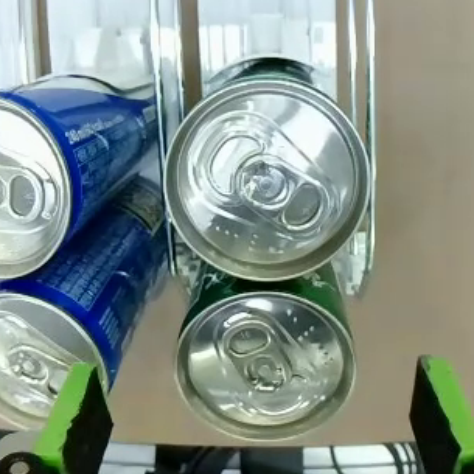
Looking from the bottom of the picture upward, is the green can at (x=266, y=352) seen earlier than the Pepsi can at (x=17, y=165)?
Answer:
yes
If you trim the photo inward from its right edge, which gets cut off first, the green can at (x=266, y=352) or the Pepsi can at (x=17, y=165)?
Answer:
the green can
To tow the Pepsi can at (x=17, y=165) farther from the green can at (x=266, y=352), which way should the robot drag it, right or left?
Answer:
left
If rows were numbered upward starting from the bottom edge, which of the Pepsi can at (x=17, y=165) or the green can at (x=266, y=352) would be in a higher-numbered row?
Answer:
the Pepsi can
